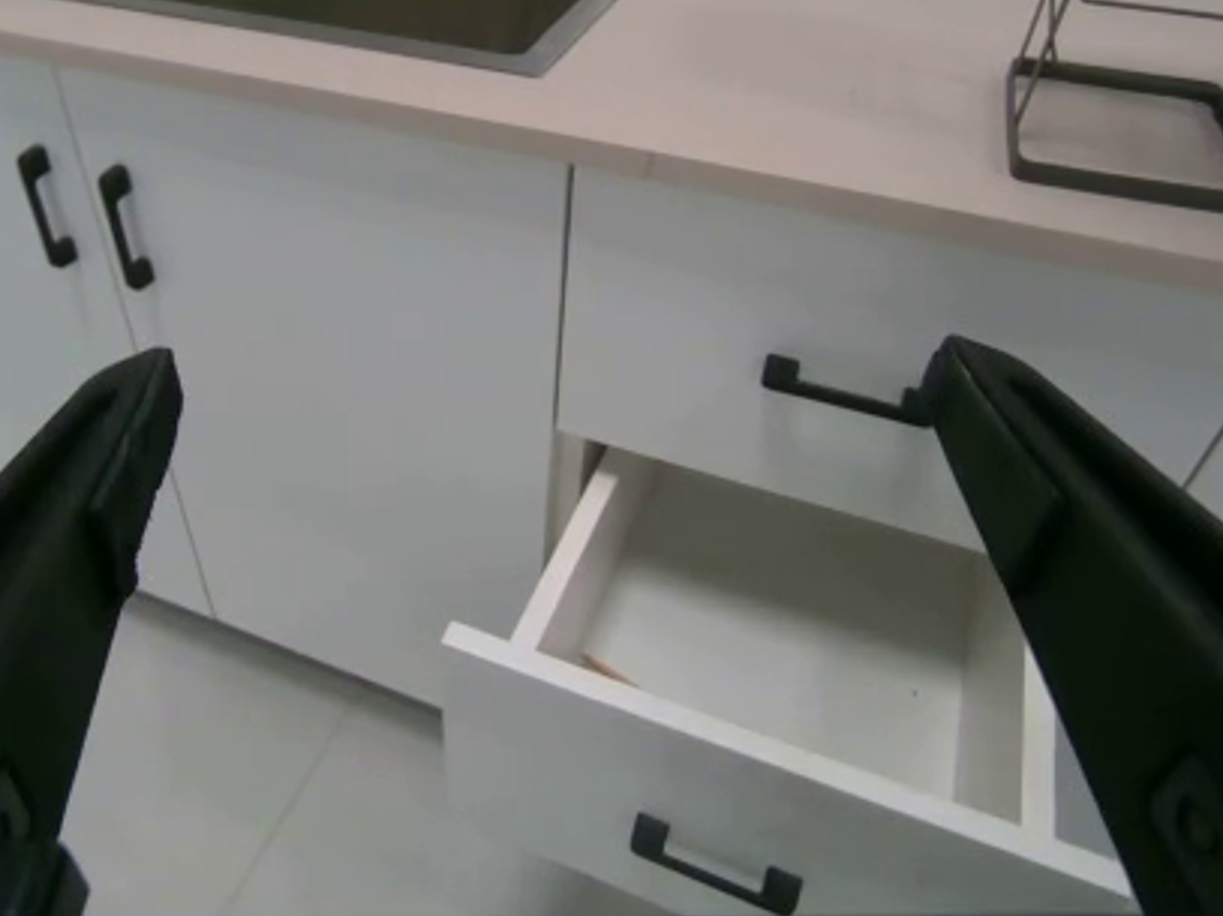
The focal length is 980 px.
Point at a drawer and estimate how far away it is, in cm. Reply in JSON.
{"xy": [755, 704], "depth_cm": 74.1}
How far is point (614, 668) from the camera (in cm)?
75.7
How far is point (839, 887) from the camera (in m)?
0.559
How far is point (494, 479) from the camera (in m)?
0.756
